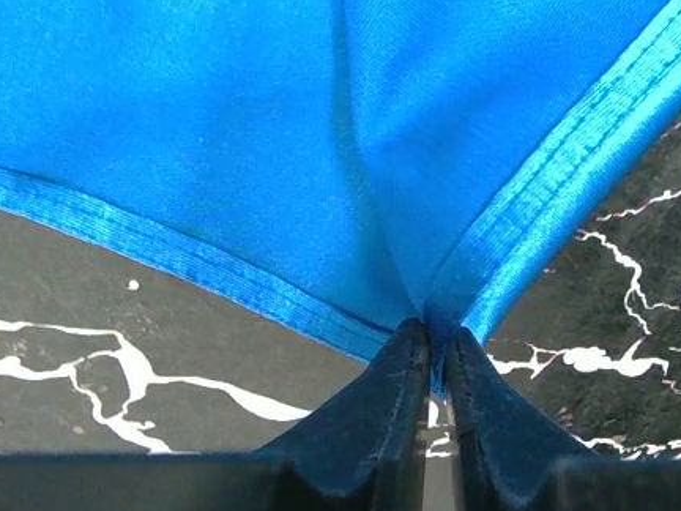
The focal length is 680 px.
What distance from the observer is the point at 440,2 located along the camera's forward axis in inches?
4.79

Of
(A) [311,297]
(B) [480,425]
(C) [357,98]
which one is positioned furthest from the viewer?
(A) [311,297]

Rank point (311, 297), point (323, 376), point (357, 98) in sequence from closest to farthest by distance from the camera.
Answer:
1. point (357, 98)
2. point (311, 297)
3. point (323, 376)

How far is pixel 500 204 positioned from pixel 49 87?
0.280ft

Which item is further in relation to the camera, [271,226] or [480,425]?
[271,226]

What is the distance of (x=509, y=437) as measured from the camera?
0.082 meters

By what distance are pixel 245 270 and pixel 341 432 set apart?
6.6cm

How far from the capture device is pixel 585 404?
0.626 ft

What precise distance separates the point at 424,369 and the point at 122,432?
0.086 metres

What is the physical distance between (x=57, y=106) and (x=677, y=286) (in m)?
0.149

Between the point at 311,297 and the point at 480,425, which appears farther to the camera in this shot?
the point at 311,297

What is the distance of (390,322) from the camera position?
0.155 metres

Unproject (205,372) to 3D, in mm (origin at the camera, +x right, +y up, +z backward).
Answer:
(-31, -28, -170)

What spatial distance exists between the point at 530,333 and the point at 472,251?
0.047 metres

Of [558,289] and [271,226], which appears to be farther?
[558,289]

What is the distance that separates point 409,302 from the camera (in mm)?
152

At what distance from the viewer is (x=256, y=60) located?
12.7 cm

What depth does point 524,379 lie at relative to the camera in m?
0.183

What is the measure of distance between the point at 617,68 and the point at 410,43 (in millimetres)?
43

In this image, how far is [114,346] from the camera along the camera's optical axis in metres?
0.163

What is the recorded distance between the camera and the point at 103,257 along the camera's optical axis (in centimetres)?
15.1

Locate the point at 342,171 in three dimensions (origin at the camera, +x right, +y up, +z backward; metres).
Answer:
(0.001, 0.017, -0.138)

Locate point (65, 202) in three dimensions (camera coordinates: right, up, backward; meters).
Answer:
(-0.051, 0.010, -0.137)
